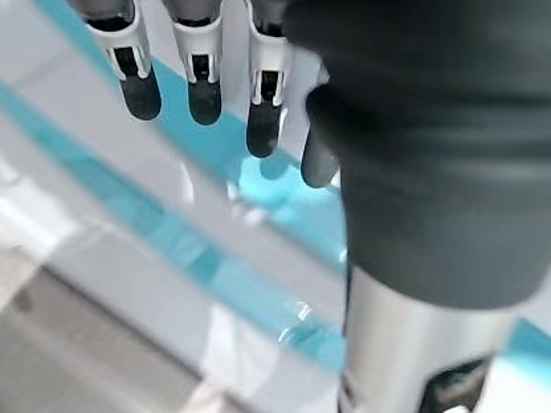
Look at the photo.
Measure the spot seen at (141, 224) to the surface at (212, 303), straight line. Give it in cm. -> 10.2 cm
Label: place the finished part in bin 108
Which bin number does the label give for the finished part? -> The label gives bin 108.
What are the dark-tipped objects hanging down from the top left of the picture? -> Robot fingers
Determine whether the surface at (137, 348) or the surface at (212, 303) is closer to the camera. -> the surface at (212, 303)
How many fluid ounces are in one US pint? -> 16 fluid ounces
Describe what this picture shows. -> A close-up of a robotic hand with dark fingertips, above blurry white surfaces with bright blue bands.
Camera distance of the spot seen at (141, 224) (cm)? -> 33.6 cm
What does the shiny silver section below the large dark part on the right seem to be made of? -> It seems to be made of metal.
